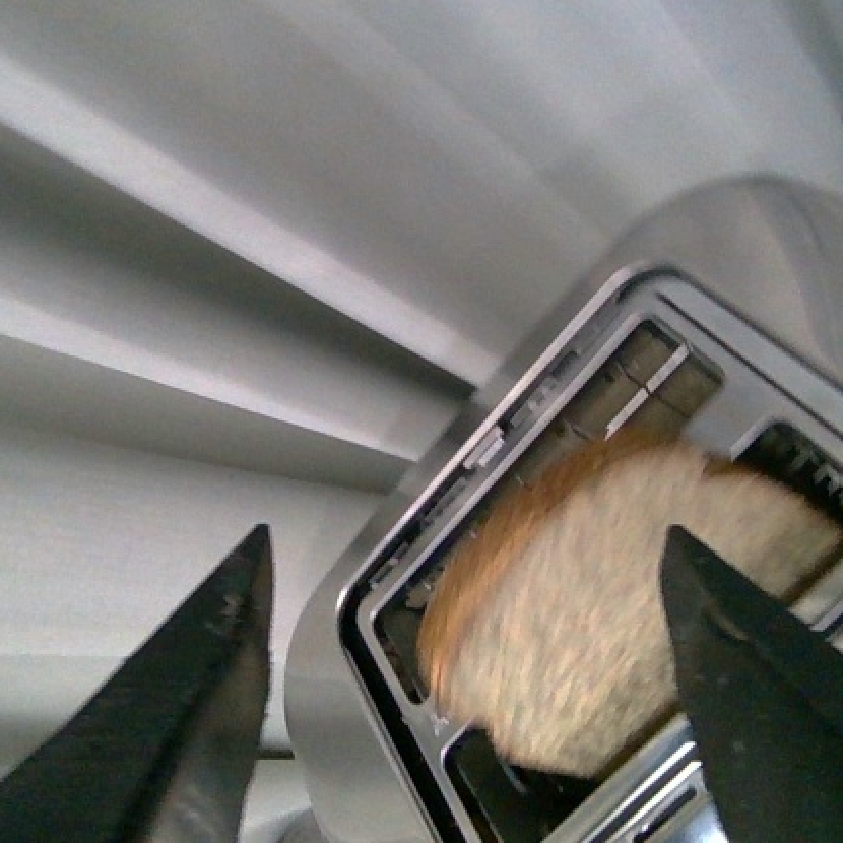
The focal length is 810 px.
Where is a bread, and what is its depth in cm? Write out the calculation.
Position in the image: (543, 651)
Edges: (465, 722), (734, 465)
Span in pixels = √((734 - 465)² + (722 - 465)²) = 372 px
Real span ≈ 10.0 cm
Depth = focal length × real span / span in pixels = 810 × 10.0 / 372 = 21.8 cm
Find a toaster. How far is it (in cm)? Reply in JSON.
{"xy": [764, 323], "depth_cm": 21.8}
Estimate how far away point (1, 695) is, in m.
0.380
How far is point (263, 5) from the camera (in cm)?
27.0
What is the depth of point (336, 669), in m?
0.276
